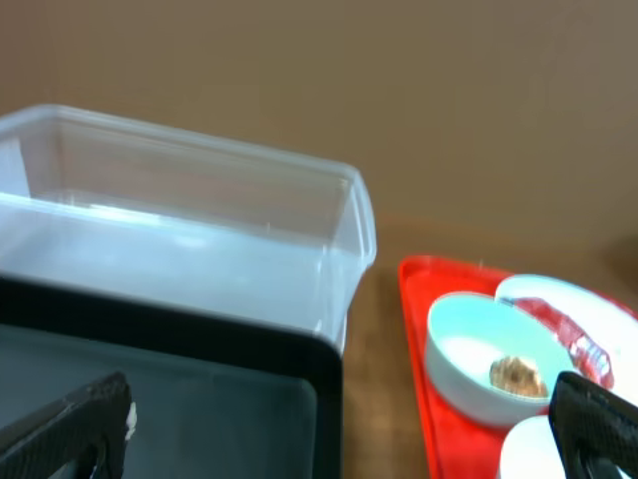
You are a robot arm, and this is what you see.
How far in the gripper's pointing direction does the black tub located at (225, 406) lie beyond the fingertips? 13.9 cm
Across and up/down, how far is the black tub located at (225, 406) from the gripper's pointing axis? Left 8.0 cm and down 15.4 cm
